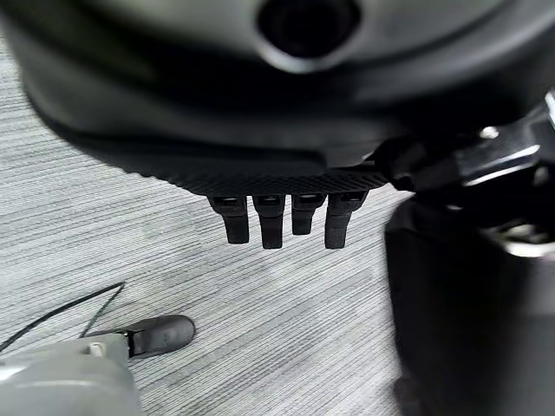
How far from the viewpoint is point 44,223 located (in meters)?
0.48

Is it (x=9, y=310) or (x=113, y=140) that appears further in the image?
(x=9, y=310)

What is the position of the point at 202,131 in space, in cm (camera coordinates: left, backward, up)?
(2.1, -6.1, 2.0)

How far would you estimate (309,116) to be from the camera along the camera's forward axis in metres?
0.06

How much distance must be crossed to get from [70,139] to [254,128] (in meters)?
0.04

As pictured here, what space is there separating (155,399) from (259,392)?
21.2cm

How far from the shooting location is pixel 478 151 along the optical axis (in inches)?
2.14

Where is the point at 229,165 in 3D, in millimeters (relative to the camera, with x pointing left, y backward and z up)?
(17, -72, 15)

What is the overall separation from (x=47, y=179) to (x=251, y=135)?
24.34 inches

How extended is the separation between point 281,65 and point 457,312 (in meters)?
0.07

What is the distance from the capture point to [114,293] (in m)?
0.50

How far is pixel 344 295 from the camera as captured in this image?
0.71 metres

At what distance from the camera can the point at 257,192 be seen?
3.66 inches

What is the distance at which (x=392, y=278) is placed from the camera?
0.08m

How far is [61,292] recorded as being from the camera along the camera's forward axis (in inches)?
18.52

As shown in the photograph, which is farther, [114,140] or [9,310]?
[9,310]

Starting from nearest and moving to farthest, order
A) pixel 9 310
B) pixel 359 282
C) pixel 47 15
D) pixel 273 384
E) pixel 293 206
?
pixel 47 15 < pixel 293 206 < pixel 9 310 < pixel 273 384 < pixel 359 282

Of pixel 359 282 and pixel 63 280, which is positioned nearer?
pixel 63 280

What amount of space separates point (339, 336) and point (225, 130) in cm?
72.5

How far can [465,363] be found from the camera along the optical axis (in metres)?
0.07

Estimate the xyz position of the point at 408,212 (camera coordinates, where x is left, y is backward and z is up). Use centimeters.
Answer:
(-3.2, -7.2, 0.2)

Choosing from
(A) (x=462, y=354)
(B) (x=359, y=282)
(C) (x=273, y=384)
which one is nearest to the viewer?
(A) (x=462, y=354)
